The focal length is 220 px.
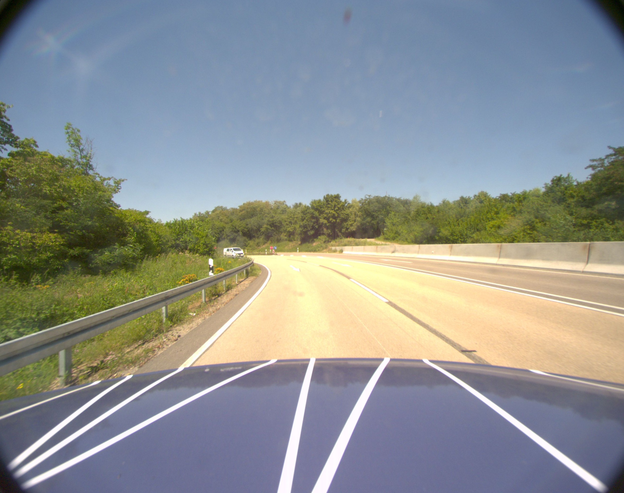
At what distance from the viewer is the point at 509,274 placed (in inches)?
369

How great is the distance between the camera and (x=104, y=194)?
14.2m

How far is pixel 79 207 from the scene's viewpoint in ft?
36.9

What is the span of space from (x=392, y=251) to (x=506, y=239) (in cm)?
1533

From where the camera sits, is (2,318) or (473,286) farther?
(473,286)

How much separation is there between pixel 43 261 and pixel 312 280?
10.2 m

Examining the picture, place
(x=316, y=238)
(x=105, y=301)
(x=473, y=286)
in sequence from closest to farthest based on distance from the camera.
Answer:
1. (x=105, y=301)
2. (x=473, y=286)
3. (x=316, y=238)

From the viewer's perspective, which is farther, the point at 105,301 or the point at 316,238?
the point at 316,238

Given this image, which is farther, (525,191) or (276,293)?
(525,191)

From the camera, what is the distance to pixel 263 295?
8025 mm

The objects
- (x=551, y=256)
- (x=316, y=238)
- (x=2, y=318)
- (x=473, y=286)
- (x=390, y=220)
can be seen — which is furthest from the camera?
(x=316, y=238)

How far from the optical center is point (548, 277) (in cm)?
830

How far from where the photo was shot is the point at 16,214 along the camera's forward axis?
6.86 m

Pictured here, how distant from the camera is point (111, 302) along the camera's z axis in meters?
5.76

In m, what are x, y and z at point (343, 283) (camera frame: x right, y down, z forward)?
(1.30, 1.46, 9.35)

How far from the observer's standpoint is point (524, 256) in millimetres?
10481

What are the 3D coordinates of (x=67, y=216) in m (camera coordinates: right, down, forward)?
(-11.82, -1.57, 10.55)

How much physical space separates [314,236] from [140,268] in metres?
47.9

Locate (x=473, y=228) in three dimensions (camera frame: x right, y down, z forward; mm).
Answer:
(23838, -3073, 32669)

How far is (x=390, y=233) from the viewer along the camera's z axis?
49.2 meters

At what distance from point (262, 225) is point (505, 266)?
72700 millimetres

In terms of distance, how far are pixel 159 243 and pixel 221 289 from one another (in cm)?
1626

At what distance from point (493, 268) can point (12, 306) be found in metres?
16.6
